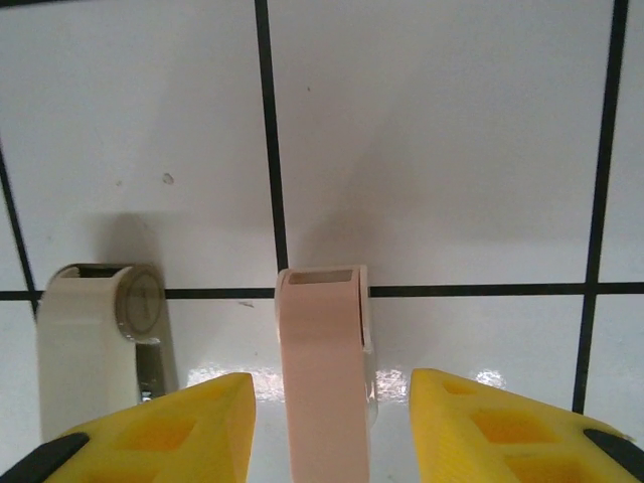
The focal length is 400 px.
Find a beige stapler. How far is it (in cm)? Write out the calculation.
Pixel: (86, 342)
Edges: (38, 355), (171, 339)
Size in the image = sqrt((171 - 38)**2 + (355 - 339)**2) = 134 px
Physical size ~ 4.2 cm
Depth = focal length * physical size / size in the image = 400 * 4.2 / 134 = 12.5 cm
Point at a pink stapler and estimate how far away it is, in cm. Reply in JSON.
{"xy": [324, 372], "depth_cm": 10.6}
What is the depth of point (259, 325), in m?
0.14
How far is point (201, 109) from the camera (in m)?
0.13
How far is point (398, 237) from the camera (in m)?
0.13
